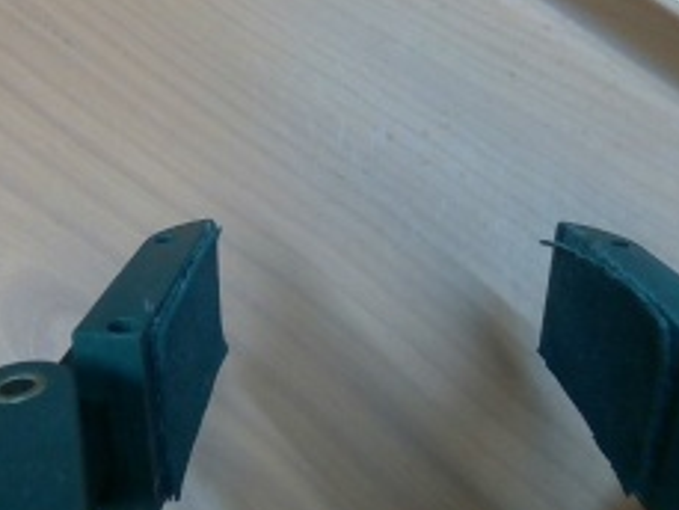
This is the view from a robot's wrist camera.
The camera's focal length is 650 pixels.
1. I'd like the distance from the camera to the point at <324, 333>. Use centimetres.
12.5
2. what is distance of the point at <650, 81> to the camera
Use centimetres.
13.4
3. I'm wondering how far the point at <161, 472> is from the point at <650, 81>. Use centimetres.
12.1
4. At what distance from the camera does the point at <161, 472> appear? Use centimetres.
7.3
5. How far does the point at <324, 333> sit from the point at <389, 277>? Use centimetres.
1.7
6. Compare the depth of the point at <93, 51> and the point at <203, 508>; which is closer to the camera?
point at <203, 508>
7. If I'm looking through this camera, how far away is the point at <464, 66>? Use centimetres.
13.7
